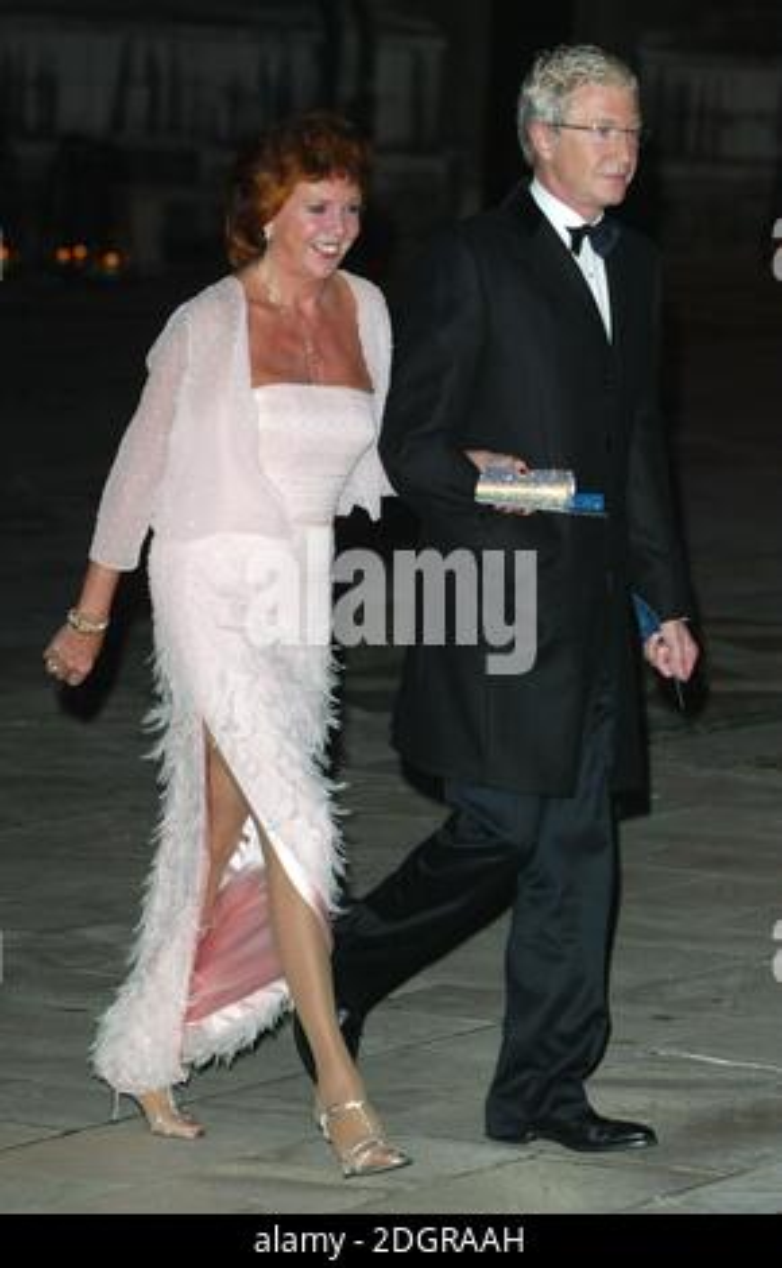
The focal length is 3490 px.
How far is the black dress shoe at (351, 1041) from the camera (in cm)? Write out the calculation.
Edges: (362, 1017), (313, 1082)
Real size across the line of sight ≈ 15.8 cm
Size in pixels = √((362 − 313)² + (1082 − 1017)²) = 81 px
Depth = focal length × real size / size in pixels = 3490 × 15.8 / 81 = 680.8 cm
